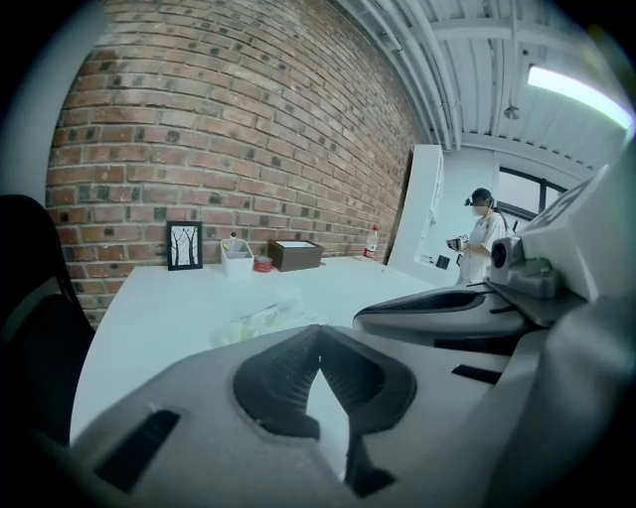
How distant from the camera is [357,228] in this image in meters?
0.990

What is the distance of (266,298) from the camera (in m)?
0.372

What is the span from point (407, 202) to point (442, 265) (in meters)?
0.673

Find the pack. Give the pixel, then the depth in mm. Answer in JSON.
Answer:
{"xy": [260, 320], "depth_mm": 207}

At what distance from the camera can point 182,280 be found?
0.331m

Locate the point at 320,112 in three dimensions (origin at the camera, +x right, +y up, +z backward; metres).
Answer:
(0.012, 0.632, -0.532)

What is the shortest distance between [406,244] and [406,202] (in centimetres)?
39.6

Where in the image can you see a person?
(484,243)

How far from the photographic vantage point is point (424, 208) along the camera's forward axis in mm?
1154

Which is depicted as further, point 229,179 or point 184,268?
point 229,179

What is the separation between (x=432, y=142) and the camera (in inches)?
65.99

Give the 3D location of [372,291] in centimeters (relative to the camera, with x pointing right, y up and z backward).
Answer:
(20.6, -14.9, -54.1)

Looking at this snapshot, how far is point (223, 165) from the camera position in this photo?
39.6 cm

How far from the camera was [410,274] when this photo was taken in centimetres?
126.6

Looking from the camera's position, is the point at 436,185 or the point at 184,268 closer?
the point at 184,268

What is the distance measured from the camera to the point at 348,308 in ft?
1.342

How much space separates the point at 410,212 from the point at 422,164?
0.492 meters

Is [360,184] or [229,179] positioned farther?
[360,184]

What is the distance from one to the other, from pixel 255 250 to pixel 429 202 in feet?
4.679
